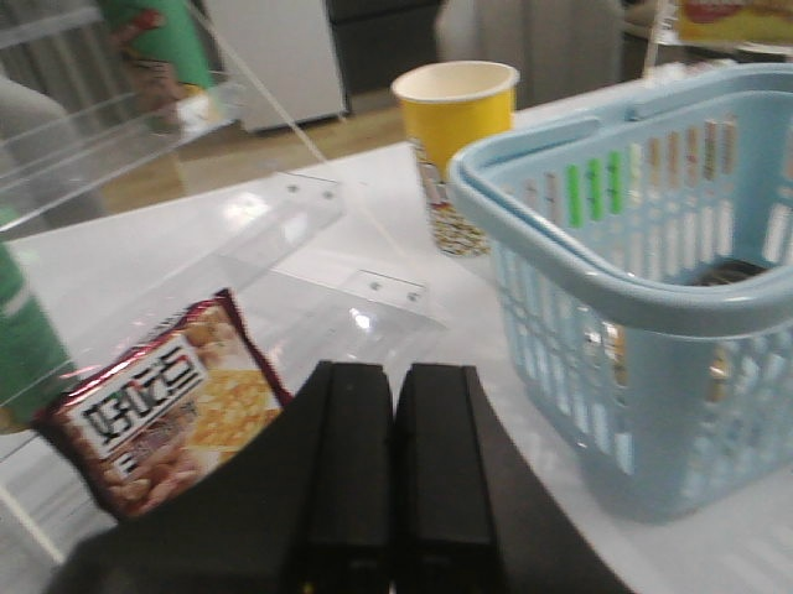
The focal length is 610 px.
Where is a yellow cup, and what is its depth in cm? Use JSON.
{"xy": [455, 104], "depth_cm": 55.2}
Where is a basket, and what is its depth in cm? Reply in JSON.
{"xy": [642, 198], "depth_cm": 48.7}
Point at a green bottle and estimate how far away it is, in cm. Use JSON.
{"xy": [37, 368], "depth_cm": 36.3}
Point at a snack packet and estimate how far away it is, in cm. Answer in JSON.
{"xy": [164, 415], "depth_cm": 38.1}
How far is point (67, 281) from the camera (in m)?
0.733
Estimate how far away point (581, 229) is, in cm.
47.6
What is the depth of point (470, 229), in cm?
63.7
